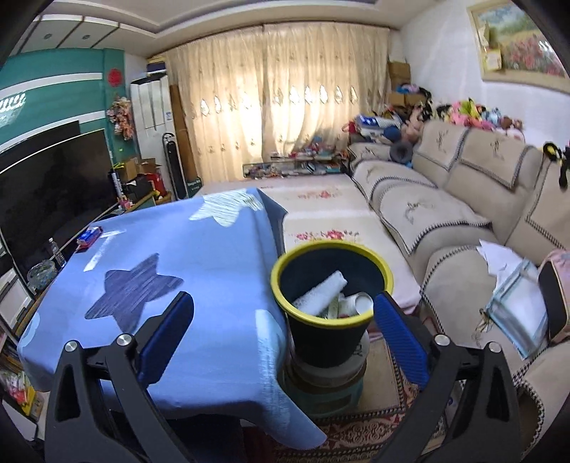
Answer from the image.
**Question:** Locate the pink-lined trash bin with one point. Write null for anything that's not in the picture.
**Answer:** null

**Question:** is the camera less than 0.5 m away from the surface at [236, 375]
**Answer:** Yes

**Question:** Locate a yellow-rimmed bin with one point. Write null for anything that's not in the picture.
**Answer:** [332, 324]

